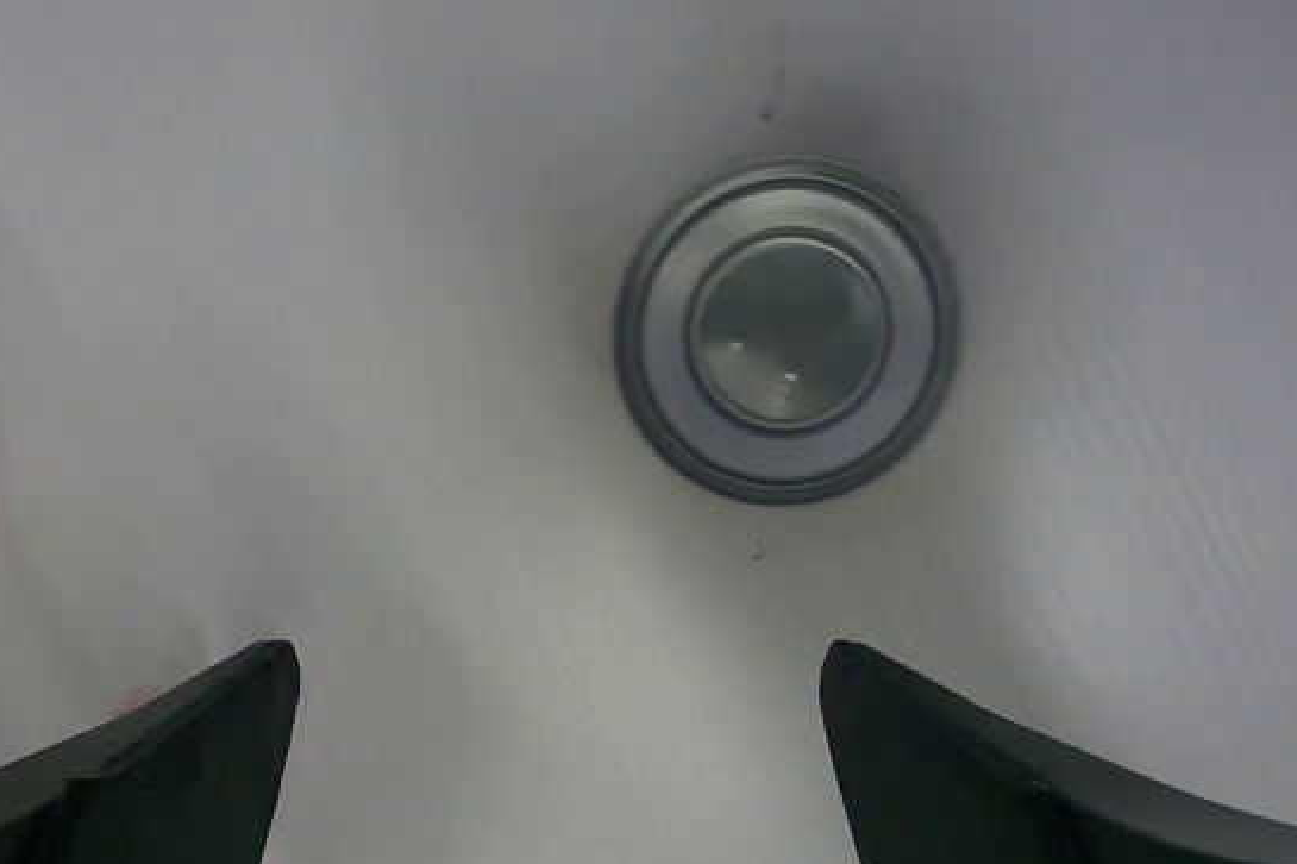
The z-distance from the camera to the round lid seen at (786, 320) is 26 cm.
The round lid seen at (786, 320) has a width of 9 cm.
